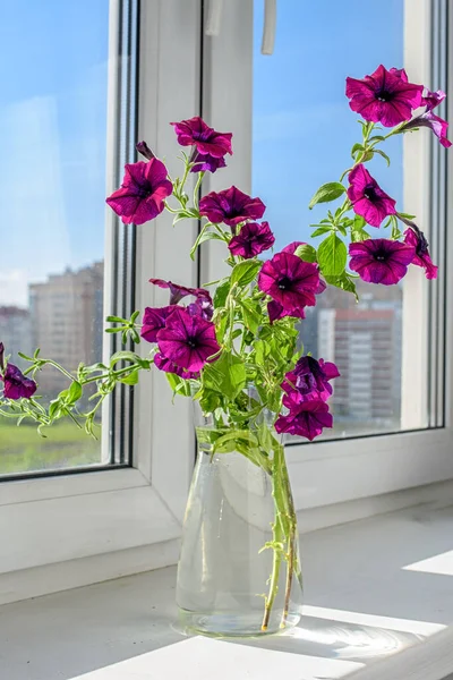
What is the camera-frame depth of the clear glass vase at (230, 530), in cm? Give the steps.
Edges: (210, 424), (195, 632)
Physical size across the view ~ 19.0 cm
Size in pixels = sqrt((210 - 195)**2 + (632 - 424)**2) = 209 px
Focal length ~ 910 px
Depth = focal length * physical size / size in pixels = 910 * 19.0 / 209 = 82.7 cm
